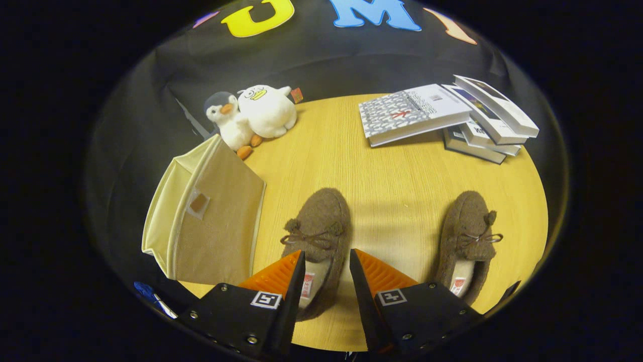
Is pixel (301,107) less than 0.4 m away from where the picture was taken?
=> nope
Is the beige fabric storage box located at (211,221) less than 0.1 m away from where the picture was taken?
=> nope
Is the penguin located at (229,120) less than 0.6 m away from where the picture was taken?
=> yep
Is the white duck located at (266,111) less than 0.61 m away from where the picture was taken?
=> yep
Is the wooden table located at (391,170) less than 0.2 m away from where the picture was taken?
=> nope
